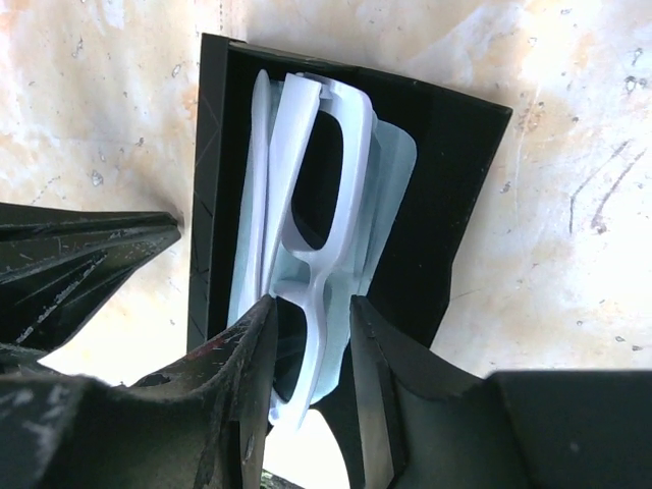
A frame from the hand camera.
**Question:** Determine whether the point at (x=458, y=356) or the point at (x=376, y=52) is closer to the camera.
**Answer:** The point at (x=376, y=52)

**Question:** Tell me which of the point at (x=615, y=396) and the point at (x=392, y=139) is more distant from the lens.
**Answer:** The point at (x=392, y=139)

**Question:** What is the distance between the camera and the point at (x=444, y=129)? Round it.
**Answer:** Approx. 13 centimeters

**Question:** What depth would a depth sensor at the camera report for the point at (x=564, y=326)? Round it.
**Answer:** Approx. 14 centimeters

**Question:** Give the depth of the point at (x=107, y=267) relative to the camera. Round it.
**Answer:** Approx. 18 centimeters

